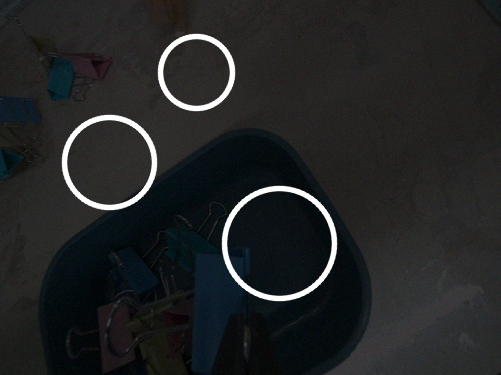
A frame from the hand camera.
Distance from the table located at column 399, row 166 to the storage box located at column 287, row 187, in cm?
Somewhere around 9.7 centimeters.

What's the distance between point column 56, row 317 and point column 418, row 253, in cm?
roughly 29.8 centimeters

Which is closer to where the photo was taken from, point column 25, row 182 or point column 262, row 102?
Point column 262, row 102 is the nearer one.

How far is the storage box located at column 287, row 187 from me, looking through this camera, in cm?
Somewhere near 22.1 centimeters.

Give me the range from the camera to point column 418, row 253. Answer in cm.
That's 19.3 centimeters.

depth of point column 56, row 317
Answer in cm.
Depth: 19.7 centimeters.

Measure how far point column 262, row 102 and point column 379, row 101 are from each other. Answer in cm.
10.9 centimeters

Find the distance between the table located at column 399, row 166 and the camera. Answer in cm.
Looks like 20.8 centimeters.

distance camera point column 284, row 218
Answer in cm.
21.9 centimeters or so.

